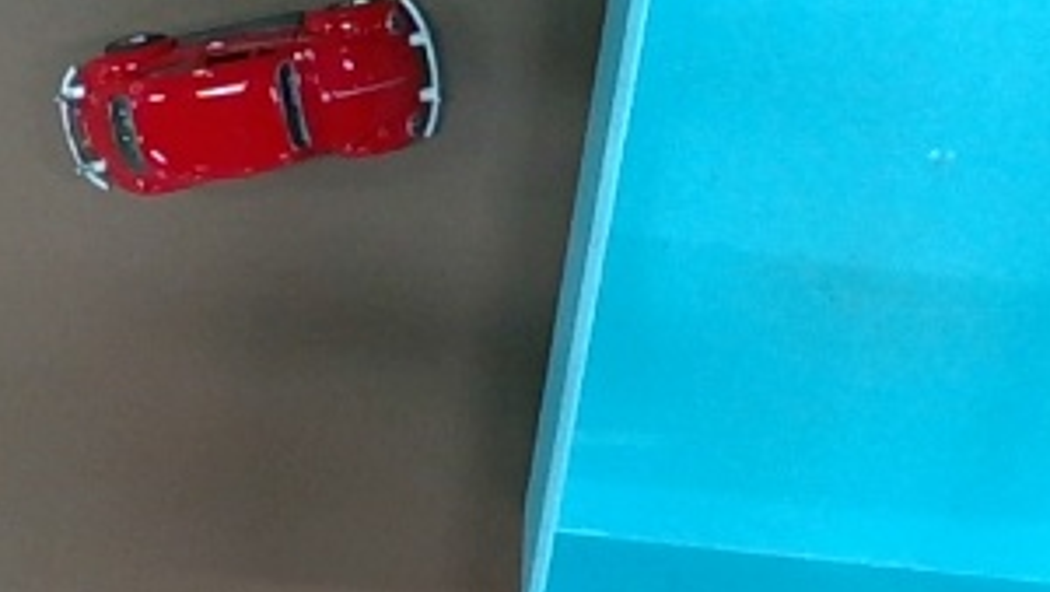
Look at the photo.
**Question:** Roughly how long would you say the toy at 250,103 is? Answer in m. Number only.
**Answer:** 0.120

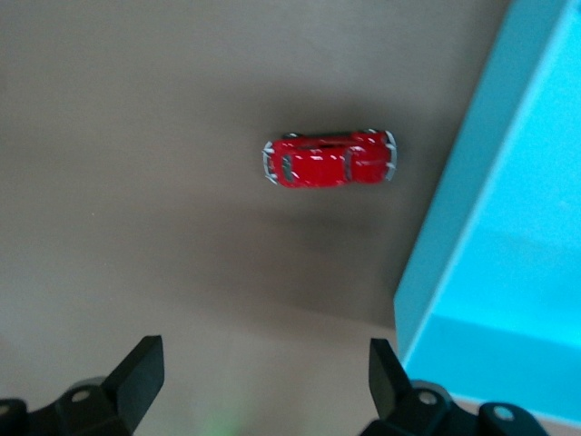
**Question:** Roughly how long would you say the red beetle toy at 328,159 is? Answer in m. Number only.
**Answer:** 0.119

